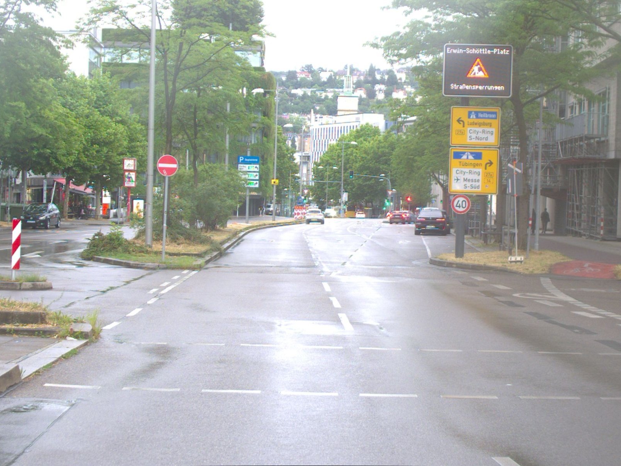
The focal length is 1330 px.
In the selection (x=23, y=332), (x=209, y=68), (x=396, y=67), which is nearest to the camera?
(x=23, y=332)

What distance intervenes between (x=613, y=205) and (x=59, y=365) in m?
56.3

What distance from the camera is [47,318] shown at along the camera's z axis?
52.7 ft

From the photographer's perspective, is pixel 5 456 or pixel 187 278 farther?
pixel 187 278

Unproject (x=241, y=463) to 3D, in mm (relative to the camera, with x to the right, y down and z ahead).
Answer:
(-433, 1432, 8340)

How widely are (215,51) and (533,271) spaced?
18305 millimetres

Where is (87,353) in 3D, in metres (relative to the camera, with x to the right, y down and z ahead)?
(-2.40, 1.29, 14.33)

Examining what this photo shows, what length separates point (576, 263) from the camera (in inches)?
1521

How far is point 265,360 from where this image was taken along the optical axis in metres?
14.3

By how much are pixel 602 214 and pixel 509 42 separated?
37.9 m

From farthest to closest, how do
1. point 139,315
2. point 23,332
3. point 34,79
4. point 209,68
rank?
1. point 34,79
2. point 209,68
3. point 139,315
4. point 23,332

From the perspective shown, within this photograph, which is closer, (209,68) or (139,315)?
(139,315)

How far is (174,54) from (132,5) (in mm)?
3258

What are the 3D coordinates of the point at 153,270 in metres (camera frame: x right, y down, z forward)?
(-4.11, 0.97, 34.71)

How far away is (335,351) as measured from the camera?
1531 centimetres

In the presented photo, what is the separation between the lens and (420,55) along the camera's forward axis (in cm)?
4334

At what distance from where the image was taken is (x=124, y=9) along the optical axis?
46.2 m

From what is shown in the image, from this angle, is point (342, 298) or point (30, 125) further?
point (30, 125)

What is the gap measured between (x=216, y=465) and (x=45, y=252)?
1917cm

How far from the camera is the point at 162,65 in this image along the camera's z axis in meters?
43.5

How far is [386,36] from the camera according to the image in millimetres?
46306

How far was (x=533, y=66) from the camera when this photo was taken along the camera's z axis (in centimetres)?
4300

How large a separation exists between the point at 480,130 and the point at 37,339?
89.0 ft
